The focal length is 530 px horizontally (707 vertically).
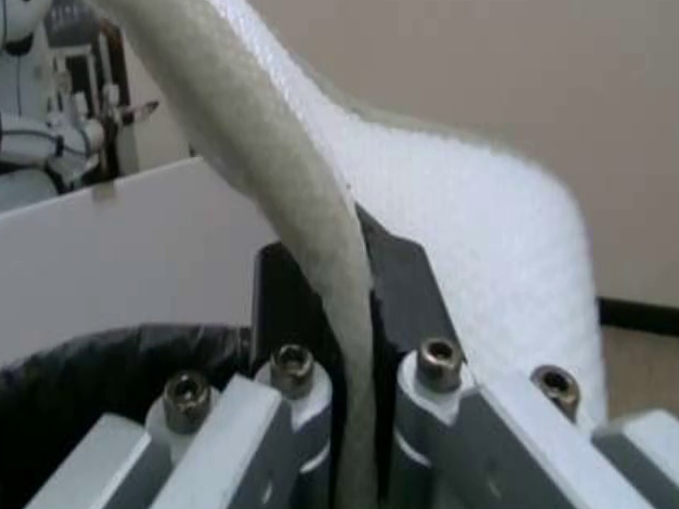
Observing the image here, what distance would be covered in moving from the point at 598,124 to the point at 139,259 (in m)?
0.988

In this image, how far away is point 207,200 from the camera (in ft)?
3.488

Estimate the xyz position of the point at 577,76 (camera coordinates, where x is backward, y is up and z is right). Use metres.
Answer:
(-1.204, 0.292, 0.514)

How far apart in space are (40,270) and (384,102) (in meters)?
0.988

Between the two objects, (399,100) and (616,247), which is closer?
(616,247)

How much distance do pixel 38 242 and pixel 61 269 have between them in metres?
0.051

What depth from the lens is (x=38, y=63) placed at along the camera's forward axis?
1.228 meters

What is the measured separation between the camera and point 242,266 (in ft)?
3.792

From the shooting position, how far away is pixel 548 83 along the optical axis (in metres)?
1.243

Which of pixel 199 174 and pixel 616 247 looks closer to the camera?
pixel 199 174

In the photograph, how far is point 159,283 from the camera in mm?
982

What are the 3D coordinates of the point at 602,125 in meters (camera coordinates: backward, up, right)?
(-1.207, 0.212, 0.565)

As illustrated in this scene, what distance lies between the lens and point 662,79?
112.1 cm

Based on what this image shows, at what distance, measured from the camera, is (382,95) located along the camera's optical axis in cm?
149.9

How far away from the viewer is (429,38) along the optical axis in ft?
4.515

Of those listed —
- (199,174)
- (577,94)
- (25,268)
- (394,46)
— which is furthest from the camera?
(394,46)

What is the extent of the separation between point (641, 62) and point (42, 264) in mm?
1168

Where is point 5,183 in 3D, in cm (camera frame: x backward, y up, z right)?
(-121.1, 13.0, -81.5)

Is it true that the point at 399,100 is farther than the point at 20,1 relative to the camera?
Yes

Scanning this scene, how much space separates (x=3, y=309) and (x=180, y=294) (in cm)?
33.4

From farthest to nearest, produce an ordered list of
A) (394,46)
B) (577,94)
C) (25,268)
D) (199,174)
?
(394,46) → (577,94) → (199,174) → (25,268)

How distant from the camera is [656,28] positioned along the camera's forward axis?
3.610ft

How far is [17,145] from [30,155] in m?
0.036
